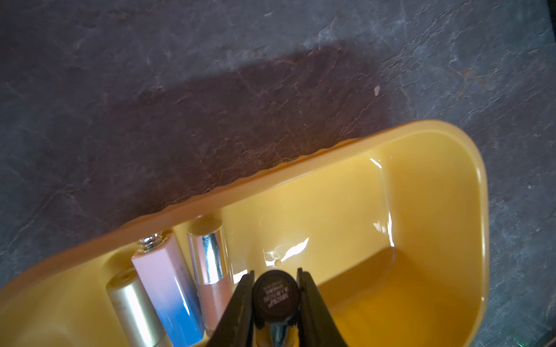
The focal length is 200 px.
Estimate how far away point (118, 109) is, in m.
0.118
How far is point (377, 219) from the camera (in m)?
0.177
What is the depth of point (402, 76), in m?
0.161
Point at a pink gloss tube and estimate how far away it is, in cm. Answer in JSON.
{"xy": [205, 235], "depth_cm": 11.9}
